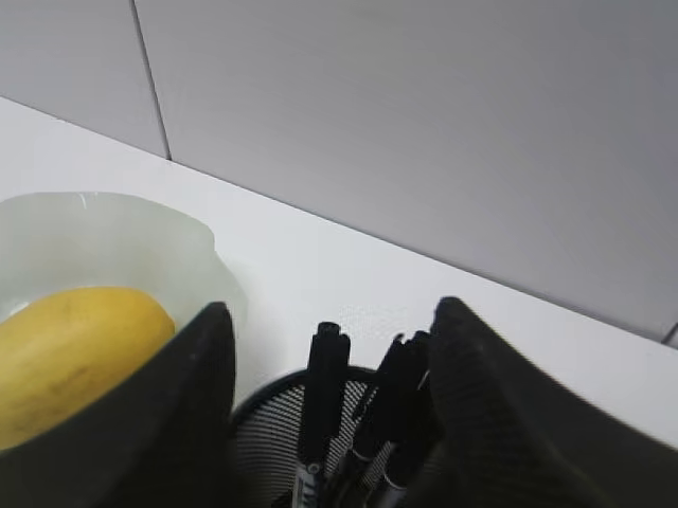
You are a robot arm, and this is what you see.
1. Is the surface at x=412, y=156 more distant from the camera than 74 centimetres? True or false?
false
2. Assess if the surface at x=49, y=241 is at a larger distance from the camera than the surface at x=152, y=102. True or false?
false
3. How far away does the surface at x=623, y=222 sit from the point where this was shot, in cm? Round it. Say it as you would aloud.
twenty-six centimetres
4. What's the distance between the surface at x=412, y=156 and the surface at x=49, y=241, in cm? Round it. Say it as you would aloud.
twenty-two centimetres
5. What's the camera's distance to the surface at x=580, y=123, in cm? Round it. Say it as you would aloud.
twenty-five centimetres
